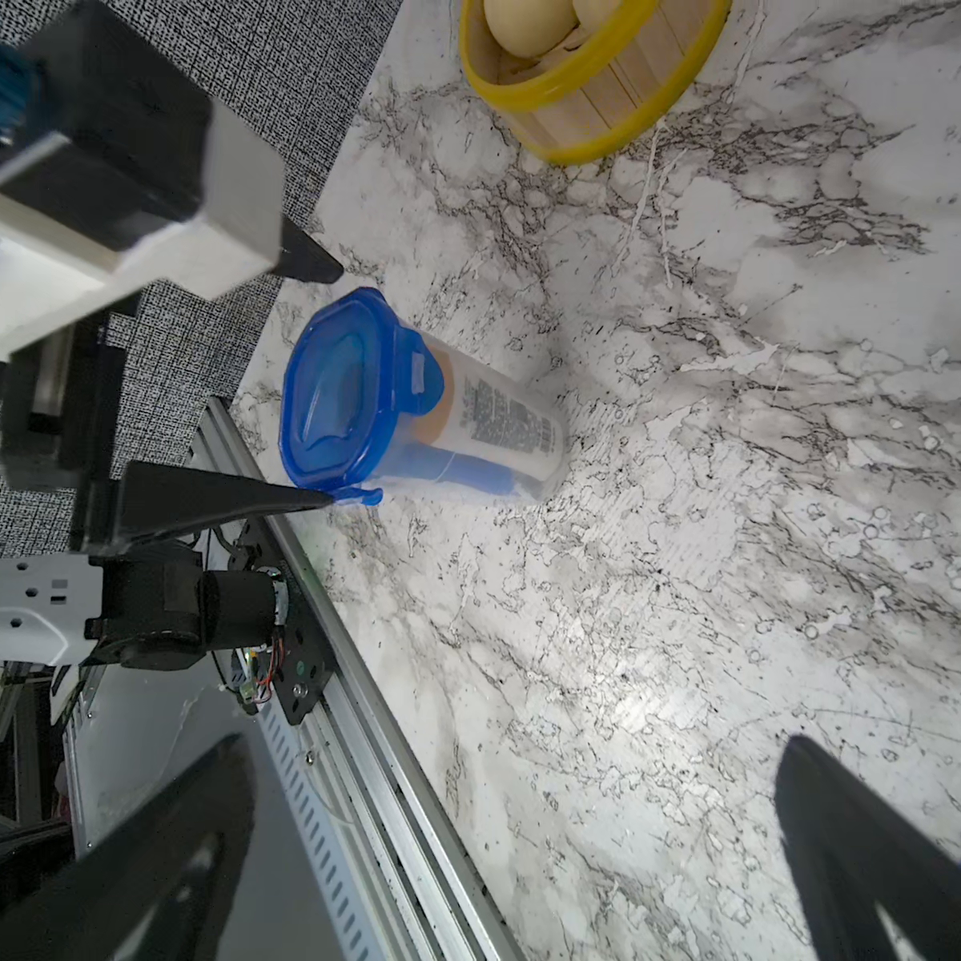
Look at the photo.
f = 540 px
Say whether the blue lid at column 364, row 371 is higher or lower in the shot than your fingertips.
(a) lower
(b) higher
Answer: b
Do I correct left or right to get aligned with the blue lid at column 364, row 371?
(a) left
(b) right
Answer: a
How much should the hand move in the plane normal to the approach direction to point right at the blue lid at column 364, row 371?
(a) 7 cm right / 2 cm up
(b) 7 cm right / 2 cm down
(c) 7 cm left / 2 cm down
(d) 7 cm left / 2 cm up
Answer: d
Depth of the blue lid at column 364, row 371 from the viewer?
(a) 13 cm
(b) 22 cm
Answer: b
